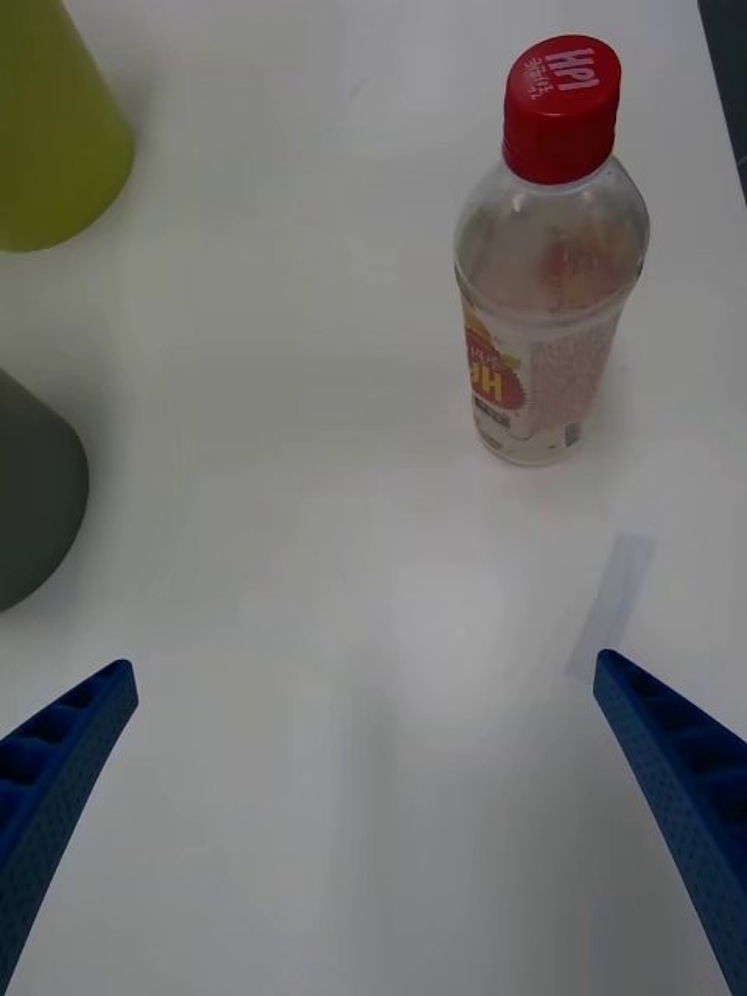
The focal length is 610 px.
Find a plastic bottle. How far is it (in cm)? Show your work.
Position in the image: (545, 280)
Edges: (460, 219), (636, 280)
Apparent span = sqrt((636 - 460)^2 + (280 - 219)^2) = 186 px
Actual span: about 6.5 cm
Distance = focal length * actual span / apparent span = 610 * 6.5 / 186 = 21.3 cm
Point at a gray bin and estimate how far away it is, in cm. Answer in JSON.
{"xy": [31, 492], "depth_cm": 35.2}
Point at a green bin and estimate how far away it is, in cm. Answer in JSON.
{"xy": [47, 134], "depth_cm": 41.3}
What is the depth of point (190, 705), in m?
0.349
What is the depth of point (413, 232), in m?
0.409
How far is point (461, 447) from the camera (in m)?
0.359
